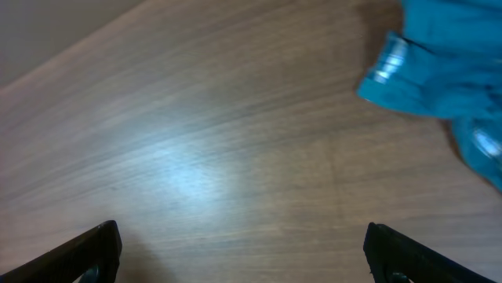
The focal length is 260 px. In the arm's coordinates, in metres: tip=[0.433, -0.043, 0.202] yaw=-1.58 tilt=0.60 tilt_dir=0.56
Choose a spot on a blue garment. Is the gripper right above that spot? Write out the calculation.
Blue garment: pixel (433, 78)
Going straight down, the gripper lands at: (312, 183)
Error right in the picture ≈ 0.117 m
Error up in the picture ≈ 0.105 m
Picture right, in the arm's axes = (cos(yaw), sin(yaw)) = (cos(-1.58), sin(-1.58)) = (-0.009, -1.000)
Picture up, in the arm's axes = (-sin(yaw), cos(yaw)) = (1.000, -0.009)
Move = error right × picture right + error up × picture up = 0.117 × (-0.009, -1.000) + 0.105 × (1.000, -0.009) = (0.104, -0.118) m
Target = tip + move = (0.433, -0.043) + (0.104, -0.118) = (0.537, -0.161) m
Distance to move = √(0.104² + (-0.118)²) = 0.157 m
Lined up (within 0.02 m)? 0.157 ≥ 0.02, so no
